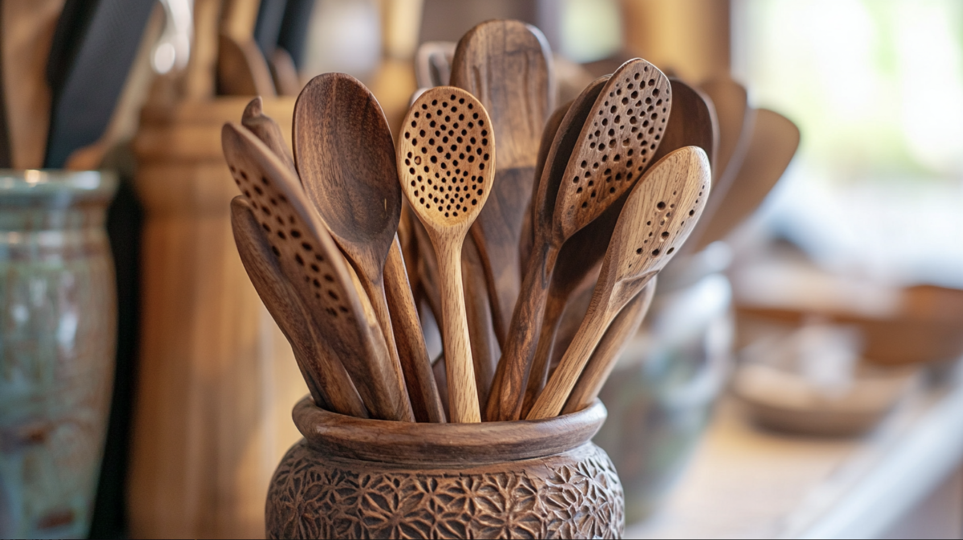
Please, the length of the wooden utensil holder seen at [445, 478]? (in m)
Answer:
0.149 meters.
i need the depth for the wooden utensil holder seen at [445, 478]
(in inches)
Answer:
I'd estimate 20.2 inches.
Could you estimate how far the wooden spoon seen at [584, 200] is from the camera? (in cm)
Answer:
The wooden spoon seen at [584, 200] sits about 56.2 centimeters away.
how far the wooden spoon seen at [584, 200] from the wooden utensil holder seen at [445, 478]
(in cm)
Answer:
About 14.6 centimeters, straight-line.
